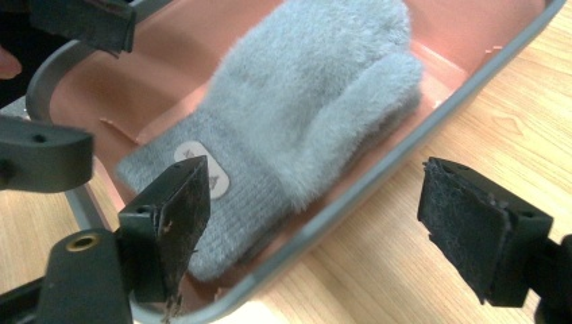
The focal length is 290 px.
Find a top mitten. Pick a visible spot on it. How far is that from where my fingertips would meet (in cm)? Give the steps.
Where the fingertips would meet: at (308, 178), depth ≈ 11.2 cm
Top mitten: at (315, 81), depth ≈ 16.4 cm
Ahead = object depth - fingertip depth = 16.4 - 11.2 = 5.2 cm
Right of the fingertips ≈ 0.8 cm
Down from the fingertips ≈ -5.1 cm
Distance = √(ahead² + right² + down²) = √(5.2² + 0.8² + (-5.1)²) = 7.3 cm
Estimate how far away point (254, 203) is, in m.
0.147
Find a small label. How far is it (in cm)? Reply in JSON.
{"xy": [192, 149], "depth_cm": 15.5}
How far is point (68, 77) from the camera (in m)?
0.195
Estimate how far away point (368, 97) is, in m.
0.159
